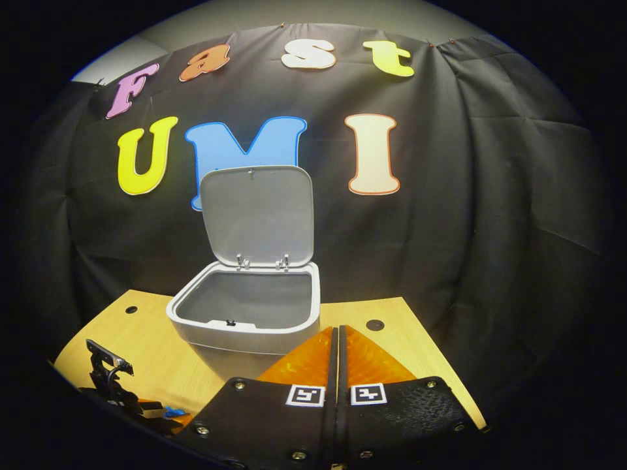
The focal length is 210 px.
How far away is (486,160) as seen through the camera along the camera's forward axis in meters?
0.483

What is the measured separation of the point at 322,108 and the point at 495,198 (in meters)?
0.636

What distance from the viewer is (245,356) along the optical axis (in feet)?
0.696

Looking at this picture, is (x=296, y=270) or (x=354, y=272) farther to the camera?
(x=354, y=272)

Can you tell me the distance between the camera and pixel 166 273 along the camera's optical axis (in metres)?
0.628

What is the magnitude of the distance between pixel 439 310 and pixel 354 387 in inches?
35.49

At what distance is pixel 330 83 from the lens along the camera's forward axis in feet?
1.590

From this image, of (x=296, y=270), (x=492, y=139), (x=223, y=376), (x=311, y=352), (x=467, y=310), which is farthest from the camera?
(x=467, y=310)

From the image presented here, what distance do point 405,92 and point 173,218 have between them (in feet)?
2.937

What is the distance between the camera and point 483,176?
51.3 cm

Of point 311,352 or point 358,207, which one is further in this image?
point 358,207

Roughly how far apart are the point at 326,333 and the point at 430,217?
25.28 inches

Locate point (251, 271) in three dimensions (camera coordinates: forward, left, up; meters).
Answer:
(0.371, 0.115, -0.075)

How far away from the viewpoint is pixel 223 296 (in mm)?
364

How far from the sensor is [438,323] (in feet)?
2.458

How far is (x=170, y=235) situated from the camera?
1.934 feet

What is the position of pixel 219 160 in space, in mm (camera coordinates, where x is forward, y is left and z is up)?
(536, 283, 244)
